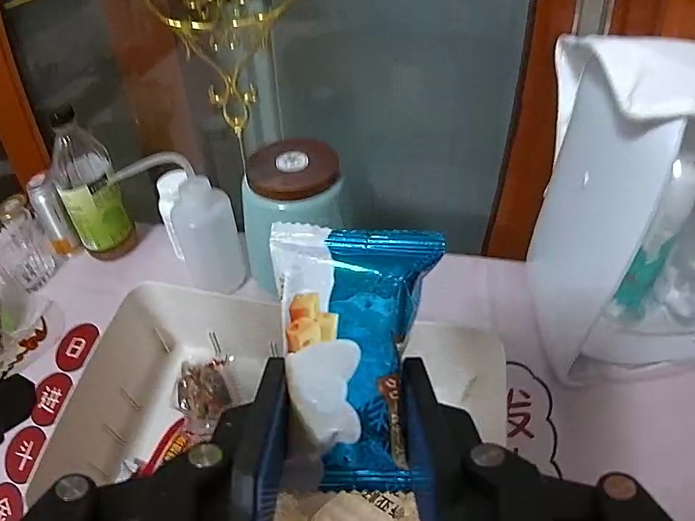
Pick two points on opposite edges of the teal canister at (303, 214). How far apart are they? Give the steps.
Actual span ≈ 9.4 cm
Edge pixels: (244, 220), (345, 210)
Apparent span = √((345 - 244)² + (220 - 210)²) = 101 px
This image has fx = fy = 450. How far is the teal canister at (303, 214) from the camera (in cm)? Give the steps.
Distance from the camera = focal length · actual span / apparent span = 450 · 9.4 / 101 = 41.9 cm
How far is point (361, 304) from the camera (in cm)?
11.4
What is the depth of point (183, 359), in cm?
40.4
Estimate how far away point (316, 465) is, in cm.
9.8
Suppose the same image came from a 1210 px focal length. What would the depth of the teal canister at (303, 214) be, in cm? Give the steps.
Distance from the camera = focal length · actual span / apparent span = 1210 · 9.4 / 101 = 112.6 cm
